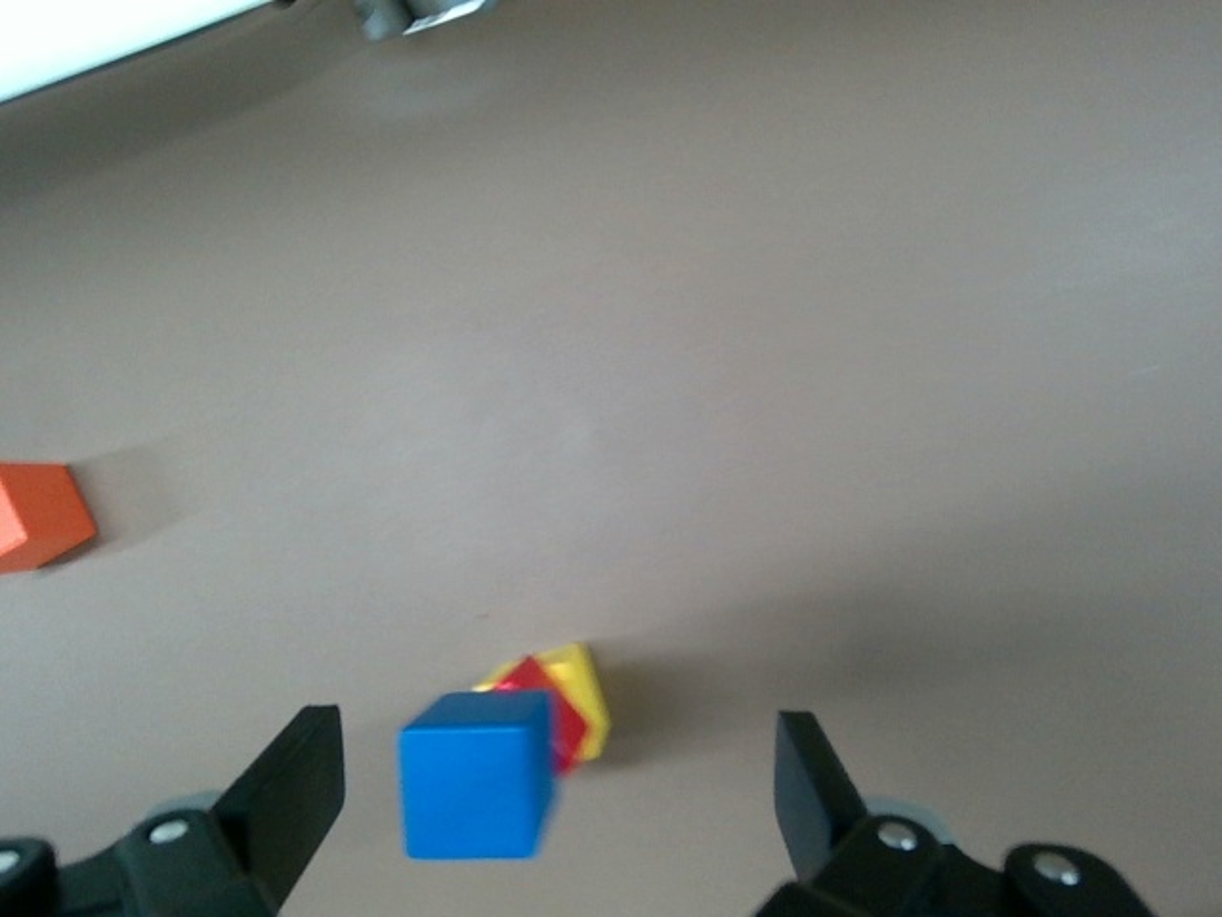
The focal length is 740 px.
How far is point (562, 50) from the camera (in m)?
0.426
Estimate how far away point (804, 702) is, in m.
0.403
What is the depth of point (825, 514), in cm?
40.5
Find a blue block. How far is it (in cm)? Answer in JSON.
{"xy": [478, 778], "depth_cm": 25.6}
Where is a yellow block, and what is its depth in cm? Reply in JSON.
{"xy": [569, 663], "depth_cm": 39.0}
